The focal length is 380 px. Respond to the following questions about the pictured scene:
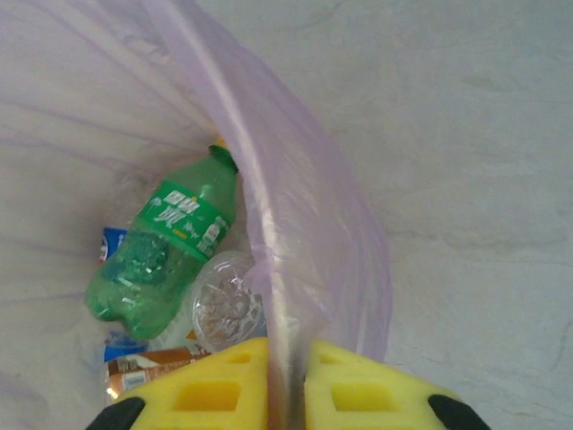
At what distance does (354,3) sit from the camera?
40.3cm

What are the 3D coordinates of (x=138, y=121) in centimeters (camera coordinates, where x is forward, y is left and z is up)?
(26.1, 10.4, 6.6)

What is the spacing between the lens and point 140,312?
246mm

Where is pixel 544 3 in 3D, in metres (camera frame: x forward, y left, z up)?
(0.342, -0.234, 0.191)

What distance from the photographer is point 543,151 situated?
1.081ft

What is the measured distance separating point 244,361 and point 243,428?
0.024 metres

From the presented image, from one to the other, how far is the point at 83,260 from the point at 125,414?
0.895 ft

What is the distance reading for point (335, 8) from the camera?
410 millimetres

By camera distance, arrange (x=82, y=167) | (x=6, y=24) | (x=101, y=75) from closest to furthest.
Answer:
(x=6, y=24), (x=101, y=75), (x=82, y=167)

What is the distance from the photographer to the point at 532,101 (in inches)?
13.25

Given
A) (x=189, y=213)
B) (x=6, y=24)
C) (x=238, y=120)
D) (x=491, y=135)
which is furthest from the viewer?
(x=491, y=135)

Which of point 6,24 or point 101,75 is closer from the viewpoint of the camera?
point 6,24

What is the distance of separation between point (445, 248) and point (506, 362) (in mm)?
107

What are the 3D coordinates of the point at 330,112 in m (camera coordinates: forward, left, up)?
(0.398, -0.047, 0.109)

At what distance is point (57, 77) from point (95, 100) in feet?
0.084

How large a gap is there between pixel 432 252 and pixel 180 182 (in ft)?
0.773

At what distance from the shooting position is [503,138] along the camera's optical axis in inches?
13.43

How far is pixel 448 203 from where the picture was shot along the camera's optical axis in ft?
1.150

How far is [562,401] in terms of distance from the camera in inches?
12.03

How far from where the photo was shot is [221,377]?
2.77 inches

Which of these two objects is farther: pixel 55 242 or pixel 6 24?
pixel 55 242

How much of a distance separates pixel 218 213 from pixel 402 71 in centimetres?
24.7

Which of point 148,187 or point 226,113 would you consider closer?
point 226,113
